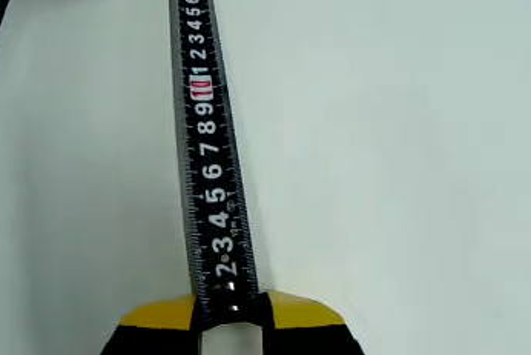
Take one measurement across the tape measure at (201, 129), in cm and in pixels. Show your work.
Physical span: about 2.3 cm
Endpoints: (178, 132), (232, 126)
Span in the image = sqrt((232 - 178)^2 + (132 - 126)^2) = 54 px
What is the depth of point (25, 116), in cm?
16.4
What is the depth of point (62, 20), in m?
0.187
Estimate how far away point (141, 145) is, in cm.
15.1
